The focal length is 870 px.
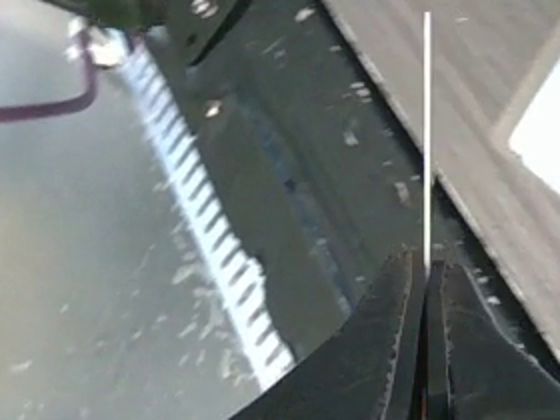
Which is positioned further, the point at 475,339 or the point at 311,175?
the point at 311,175

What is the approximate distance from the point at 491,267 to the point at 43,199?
1.118 ft

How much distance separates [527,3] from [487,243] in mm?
91

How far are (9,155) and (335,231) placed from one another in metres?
0.31

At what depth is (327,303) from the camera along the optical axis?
0.38 m

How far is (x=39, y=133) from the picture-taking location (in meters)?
0.58

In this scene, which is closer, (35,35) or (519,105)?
(519,105)

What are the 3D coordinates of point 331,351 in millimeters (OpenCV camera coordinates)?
(6, 16, 99)

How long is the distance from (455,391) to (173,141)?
39.7 cm

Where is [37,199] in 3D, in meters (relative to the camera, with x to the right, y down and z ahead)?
(-0.149, -0.008, 0.580)

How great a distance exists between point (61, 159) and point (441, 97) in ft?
0.97

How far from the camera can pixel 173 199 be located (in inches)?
18.42

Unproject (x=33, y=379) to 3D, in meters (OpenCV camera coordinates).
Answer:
(-0.145, 0.101, 0.562)

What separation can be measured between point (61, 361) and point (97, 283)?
57 millimetres

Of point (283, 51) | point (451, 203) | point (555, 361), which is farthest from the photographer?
point (283, 51)

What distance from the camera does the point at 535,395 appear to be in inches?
3.26

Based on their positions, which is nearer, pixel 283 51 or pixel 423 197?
pixel 423 197

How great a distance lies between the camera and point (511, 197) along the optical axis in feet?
1.02

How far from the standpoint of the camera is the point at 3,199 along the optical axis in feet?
2.02

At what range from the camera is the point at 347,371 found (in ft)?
0.30

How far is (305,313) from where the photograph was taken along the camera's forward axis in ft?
1.26

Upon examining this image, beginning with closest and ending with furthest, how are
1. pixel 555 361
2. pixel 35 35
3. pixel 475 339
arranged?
pixel 475 339
pixel 555 361
pixel 35 35

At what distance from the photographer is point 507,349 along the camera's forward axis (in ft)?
0.32
